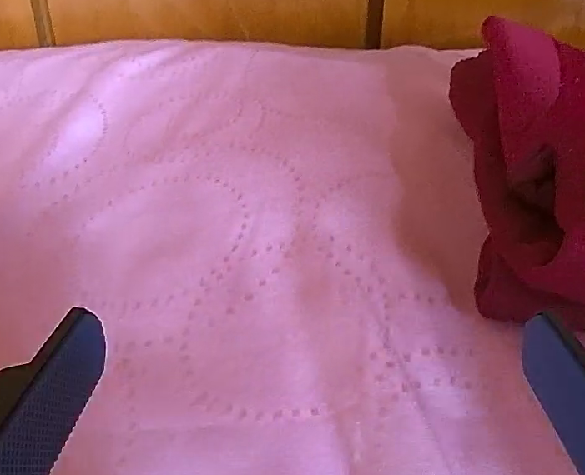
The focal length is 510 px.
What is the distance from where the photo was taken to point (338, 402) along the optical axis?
0.212 meters

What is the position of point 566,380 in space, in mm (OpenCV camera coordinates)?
(53, 30, 88)

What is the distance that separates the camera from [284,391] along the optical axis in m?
0.217

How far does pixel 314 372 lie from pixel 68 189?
20.3 cm

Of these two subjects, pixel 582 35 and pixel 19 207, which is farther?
pixel 582 35

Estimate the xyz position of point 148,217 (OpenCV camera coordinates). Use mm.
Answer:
(-86, -10, 297)

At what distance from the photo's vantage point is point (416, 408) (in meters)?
0.207

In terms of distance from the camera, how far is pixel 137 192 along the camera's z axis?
1.027 ft

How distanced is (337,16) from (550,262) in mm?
413

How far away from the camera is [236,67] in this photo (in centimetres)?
42.7

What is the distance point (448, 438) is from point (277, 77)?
31.7 centimetres

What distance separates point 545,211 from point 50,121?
14.18 inches

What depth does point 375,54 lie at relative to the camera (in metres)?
0.457

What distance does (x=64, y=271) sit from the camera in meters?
0.268

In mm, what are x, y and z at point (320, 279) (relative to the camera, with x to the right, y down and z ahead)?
(14, 22, 261)

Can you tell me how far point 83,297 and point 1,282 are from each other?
0.184 feet

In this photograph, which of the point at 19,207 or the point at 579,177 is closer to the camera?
the point at 579,177

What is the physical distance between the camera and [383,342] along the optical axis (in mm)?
233

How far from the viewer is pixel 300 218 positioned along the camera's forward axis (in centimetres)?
29.2

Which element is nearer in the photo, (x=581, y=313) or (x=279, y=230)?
(x=581, y=313)

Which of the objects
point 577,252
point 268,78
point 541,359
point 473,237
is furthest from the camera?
point 268,78

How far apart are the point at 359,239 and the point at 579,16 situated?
0.442m

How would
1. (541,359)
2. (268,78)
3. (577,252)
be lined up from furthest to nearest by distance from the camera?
(268,78) → (577,252) → (541,359)
